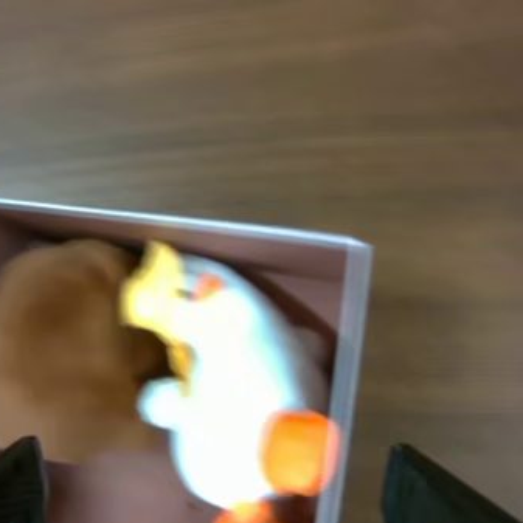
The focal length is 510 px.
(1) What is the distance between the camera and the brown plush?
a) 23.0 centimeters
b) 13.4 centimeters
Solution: a
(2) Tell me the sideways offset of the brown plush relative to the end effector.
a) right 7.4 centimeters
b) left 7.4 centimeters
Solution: b
